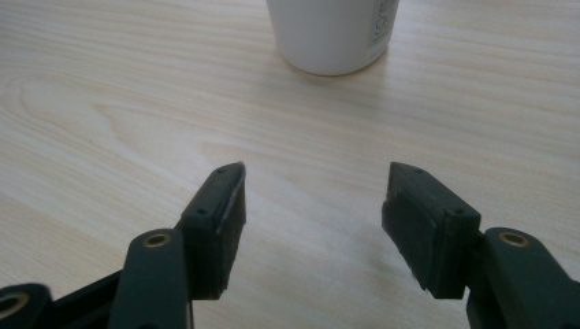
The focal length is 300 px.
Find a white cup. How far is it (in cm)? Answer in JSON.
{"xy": [333, 32], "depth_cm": 14.8}
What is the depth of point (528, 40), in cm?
17.1
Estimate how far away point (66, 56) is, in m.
0.221
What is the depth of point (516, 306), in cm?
5.1
